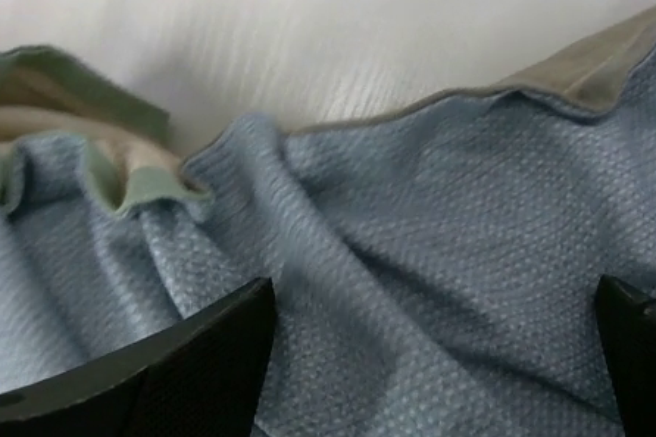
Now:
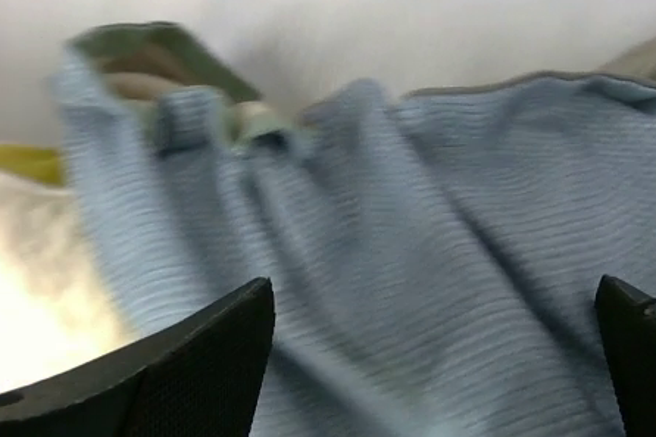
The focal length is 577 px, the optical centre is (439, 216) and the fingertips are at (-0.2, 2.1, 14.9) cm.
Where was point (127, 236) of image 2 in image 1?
out of view
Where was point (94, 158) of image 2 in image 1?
out of view
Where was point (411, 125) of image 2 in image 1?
[303, 166]
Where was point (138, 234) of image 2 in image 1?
out of view
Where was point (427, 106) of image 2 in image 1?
[320, 143]
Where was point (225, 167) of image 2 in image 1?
[104, 226]
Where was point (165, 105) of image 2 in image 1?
[24, 153]
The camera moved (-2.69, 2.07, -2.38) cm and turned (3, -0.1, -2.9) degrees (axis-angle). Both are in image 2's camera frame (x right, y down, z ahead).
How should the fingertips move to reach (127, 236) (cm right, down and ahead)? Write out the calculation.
Same point in image 1: out of view, so can't triangulate
Depth ≈ 16.0 cm
Right of the camera ≈ -8.8 cm
Down from the camera ≈ 0.6 cm
Offset = (right, down, depth) - fingertips = (-8.8, 0.6, 16.0) - (-0.2, 2.1, 14.9) = (-8.6, -1.5, 1.1) cm
Would closing now pinch that exact spot? no
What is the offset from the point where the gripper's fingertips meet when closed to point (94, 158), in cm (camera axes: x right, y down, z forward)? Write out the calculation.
Same point in image 1: out of view, so can't triangulate
Depth ≈ 16.7 cm
Right of the camera = (x - centre x) × depth / focal length = (94 - 439) × 16.7 / 577 = -10.0 cm
Down from the camera = (y - centre y) × depth / focal length = (158 - 216) × 16.7 / 577 = -1.7 cm
Offset = (right, down, depth) - fingertips = (-10.0, -1.7, 16.7) - (-0.2, 2.1, 14.9) = (-9.8, -3.8, 1.8) cm
Would closing now pinch that exact spot? no
